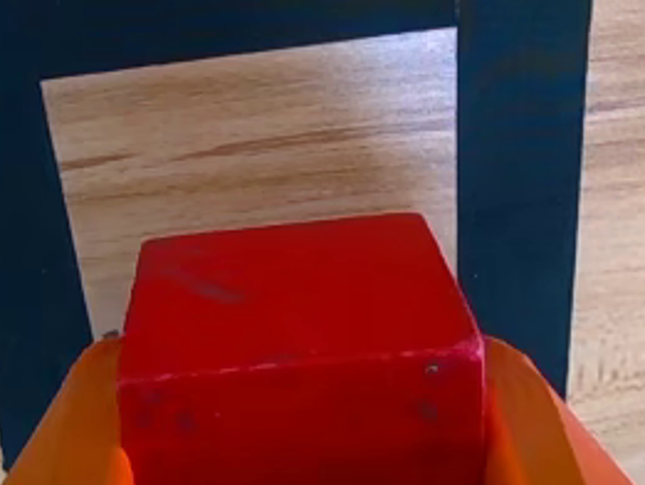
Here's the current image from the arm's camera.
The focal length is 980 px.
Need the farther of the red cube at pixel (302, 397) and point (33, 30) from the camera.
I think point (33, 30).
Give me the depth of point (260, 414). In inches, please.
The depth is 4.3 in.
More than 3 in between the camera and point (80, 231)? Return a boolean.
true
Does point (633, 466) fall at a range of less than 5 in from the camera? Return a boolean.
false
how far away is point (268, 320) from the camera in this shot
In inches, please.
Around 4.6 in.
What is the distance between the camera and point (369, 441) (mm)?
It's about 113 mm away.
